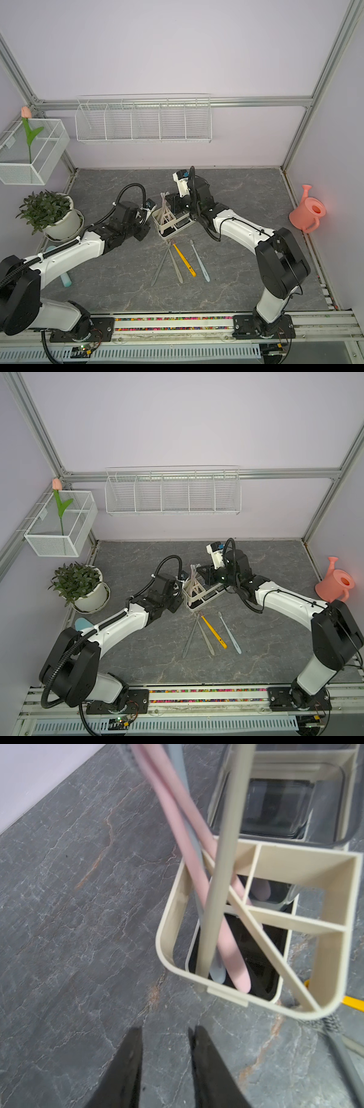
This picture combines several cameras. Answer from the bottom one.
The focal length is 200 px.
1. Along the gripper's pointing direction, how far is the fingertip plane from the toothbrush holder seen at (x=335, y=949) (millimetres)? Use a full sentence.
The forward distance from the fingertips along the gripper's pointing direction to the toothbrush holder seen at (x=335, y=949) is 10 mm.
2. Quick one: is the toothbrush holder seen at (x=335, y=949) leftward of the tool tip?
no
